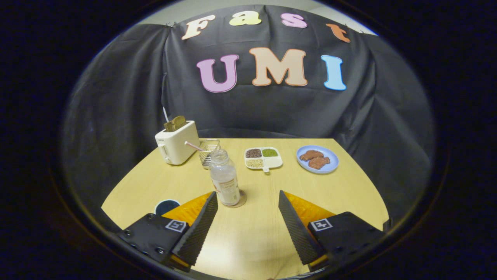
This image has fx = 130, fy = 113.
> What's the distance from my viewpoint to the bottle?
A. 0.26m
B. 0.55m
A
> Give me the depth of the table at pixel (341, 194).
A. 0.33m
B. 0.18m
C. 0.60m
A
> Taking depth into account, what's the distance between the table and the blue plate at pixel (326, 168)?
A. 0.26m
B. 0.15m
B
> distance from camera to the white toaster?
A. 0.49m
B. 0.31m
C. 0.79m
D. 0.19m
A
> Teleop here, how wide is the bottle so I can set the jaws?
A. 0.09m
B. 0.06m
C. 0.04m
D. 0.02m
B
